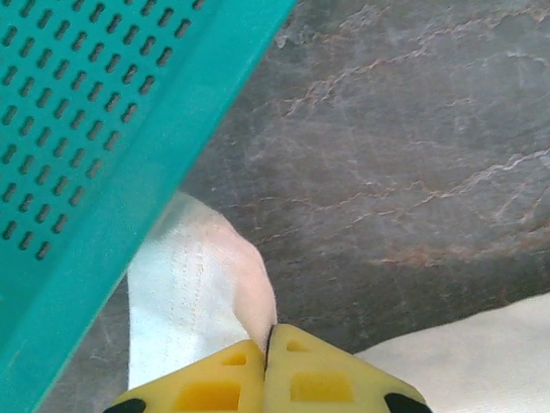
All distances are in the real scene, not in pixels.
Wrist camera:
line length pixel (238, 411) to pixel (184, 377):
1.5 centimetres.
pixel (184, 377) z-depth:
7.1 centimetres.
distance from pixel (500, 98) to pixel (251, 352):
18.1 centimetres.
depth of pixel (368, 152):
19.1 centimetres.
depth at pixel (251, 352):
8.0 centimetres.
pixel (500, 98) distance from lens:
19.4 centimetres.
